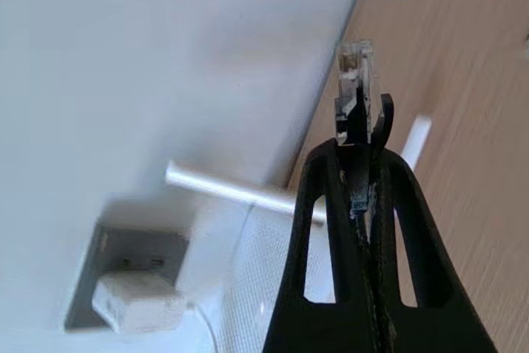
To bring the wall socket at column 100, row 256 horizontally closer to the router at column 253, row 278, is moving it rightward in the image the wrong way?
no
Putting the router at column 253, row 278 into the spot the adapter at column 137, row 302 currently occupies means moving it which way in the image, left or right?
left
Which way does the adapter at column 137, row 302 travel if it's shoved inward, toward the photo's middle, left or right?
right
